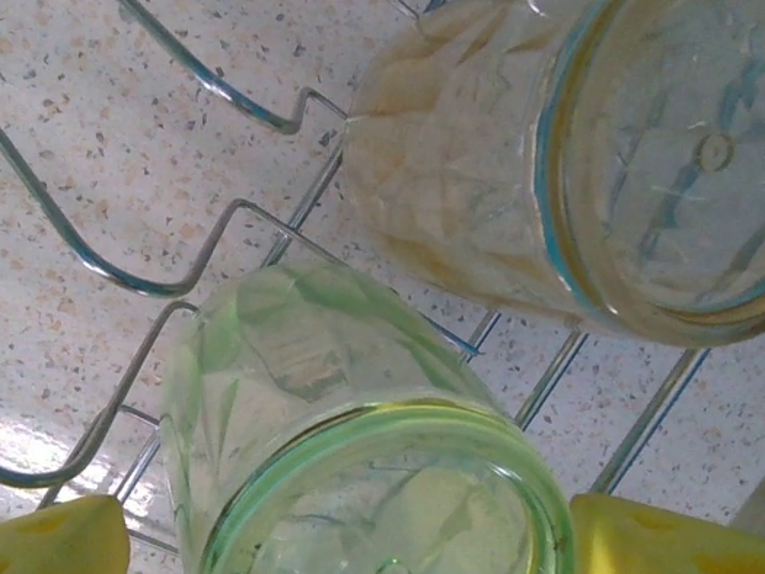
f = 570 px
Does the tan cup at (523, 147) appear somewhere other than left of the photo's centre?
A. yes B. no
A

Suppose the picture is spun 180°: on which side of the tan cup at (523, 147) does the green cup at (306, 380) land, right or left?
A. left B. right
B

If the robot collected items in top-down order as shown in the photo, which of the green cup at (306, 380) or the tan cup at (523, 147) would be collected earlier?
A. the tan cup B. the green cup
A

